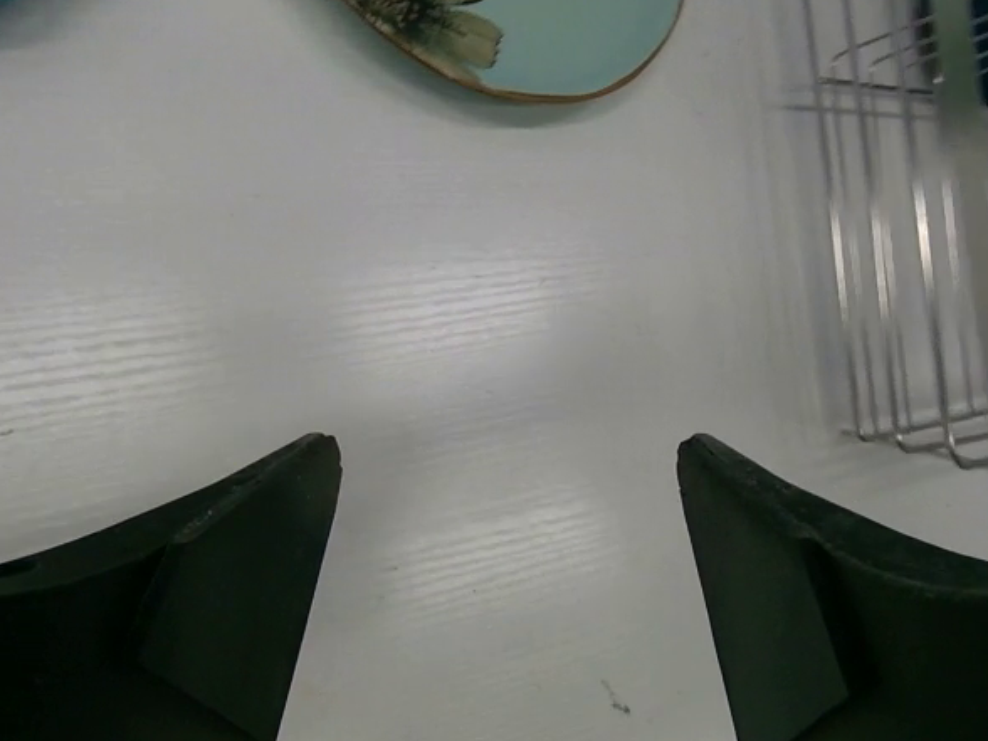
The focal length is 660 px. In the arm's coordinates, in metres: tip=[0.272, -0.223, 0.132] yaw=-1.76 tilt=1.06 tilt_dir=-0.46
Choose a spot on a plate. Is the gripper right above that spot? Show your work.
Plate: pixel (535, 32)
Spot straight below the gripper: (386, 451)
Error right in the image ≈ 0.058 m
Error up in the image ≈ 0.184 m
Image right, in the arm's axes = (cos(yaw), sin(yaw)) = (cos(-1.76), sin(-1.76)) = (-0.188, -0.982)
Image up, in the arm's axes = (-sin(yaw), cos(yaw)) = (0.982, -0.188)
Move = error right × image right + error up × image up = 0.058 × (-0.188, -0.982) + 0.184 × (0.982, -0.188) = (0.170, -0.092) m
Target = tip + move = (0.272, -0.223) + (0.170, -0.092) = (0.442, -0.315) m
Length of the move = √(0.170² + (-0.092)²) = 0.193 m
Lined up (within 0.02 m)? 0.193 ≥ 0.02, so no
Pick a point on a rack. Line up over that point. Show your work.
Rack: pixel (945, 229)
Spot straight below the gripper: (386, 451)
Error right in the image ≈ 0.356 m
Error up in the image ≈ 0.140 m
Image right, in the arm's axes = (cos(yaw), sin(yaw)) = (cos(-1.76), sin(-1.76)) = (-0.188, -0.982)
Image up, in the arm's axes = (-sin(yaw), cos(yaw)) = (0.982, -0.188)
Move = error right × image right + error up × image up = 0.356 × (-0.188, -0.982) + 0.140 × (0.982, -0.188) = (0.071, -0.376) m
Target = tip + move = (0.272, -0.223) + (0.071, -0.376) = (0.343, -0.599) m
Length of the move = √(0.071² + (-0.376)²) = 0.383 m
Lined up before moving (within 0.02 m)? 0.383 ≥ 0.02, so no
